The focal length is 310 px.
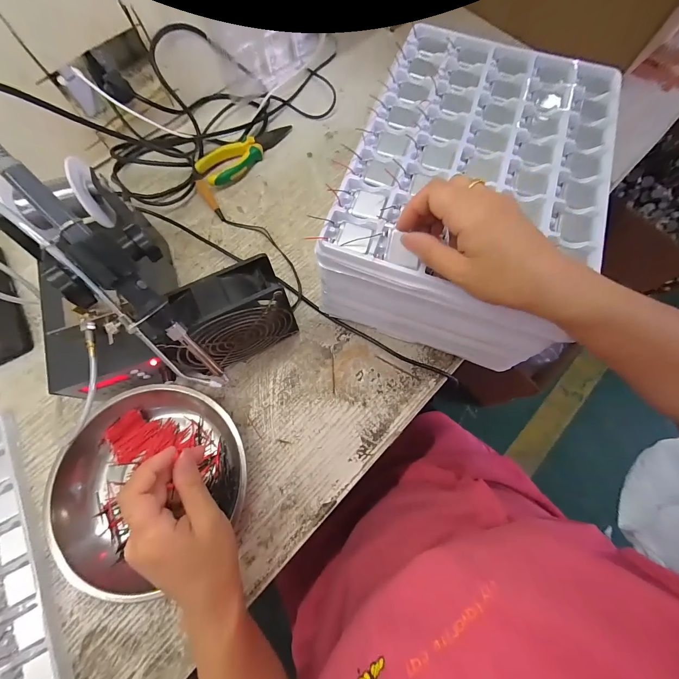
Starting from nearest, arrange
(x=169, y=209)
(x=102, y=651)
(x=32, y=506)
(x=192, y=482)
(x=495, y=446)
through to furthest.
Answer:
1. (x=192, y=482)
2. (x=102, y=651)
3. (x=32, y=506)
4. (x=169, y=209)
5. (x=495, y=446)

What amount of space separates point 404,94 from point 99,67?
0.43 meters

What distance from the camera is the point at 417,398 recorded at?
0.36m

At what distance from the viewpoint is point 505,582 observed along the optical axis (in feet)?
0.76

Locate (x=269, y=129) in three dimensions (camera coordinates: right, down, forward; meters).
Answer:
(-0.105, -0.317, 0.469)

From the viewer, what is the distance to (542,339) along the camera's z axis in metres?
0.27

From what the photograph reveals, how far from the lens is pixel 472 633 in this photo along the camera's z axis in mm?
221

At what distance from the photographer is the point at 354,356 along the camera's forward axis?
1.227ft

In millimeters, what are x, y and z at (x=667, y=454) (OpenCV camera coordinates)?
(246, 87, 233)

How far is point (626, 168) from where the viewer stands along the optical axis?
0.46 meters

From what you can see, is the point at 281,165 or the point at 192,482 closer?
the point at 192,482

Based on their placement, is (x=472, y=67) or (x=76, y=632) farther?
(x=472, y=67)

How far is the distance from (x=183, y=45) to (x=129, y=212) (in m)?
0.27

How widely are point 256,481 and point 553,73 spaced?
1.772ft

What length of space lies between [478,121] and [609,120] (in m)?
0.13

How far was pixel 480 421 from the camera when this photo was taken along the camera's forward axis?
0.99 m

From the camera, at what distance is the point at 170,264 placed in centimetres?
39.7

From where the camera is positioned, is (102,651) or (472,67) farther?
(472,67)

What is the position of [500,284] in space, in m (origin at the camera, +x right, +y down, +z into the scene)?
(0.110, -0.037, 0.212)

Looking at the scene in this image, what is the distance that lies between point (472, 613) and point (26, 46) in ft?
2.23

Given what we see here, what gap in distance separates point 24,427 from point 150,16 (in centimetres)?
50.7

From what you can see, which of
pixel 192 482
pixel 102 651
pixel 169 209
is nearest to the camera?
pixel 192 482

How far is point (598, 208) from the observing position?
28.2 cm
